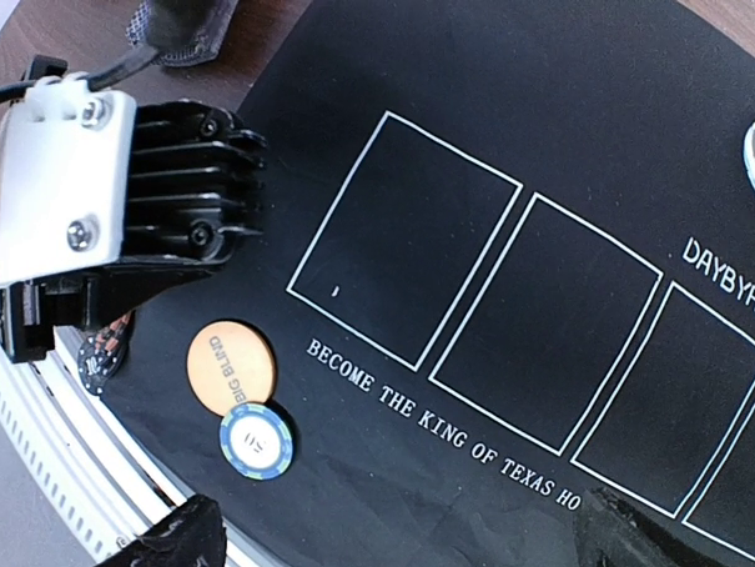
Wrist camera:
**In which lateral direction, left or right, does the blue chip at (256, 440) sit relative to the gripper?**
The answer is left.

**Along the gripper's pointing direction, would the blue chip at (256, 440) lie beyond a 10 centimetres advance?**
no

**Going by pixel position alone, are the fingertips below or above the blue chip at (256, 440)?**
In the shot, the fingertips are below the blue chip at (256, 440).

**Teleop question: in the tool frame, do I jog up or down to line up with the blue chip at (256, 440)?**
Shift down.

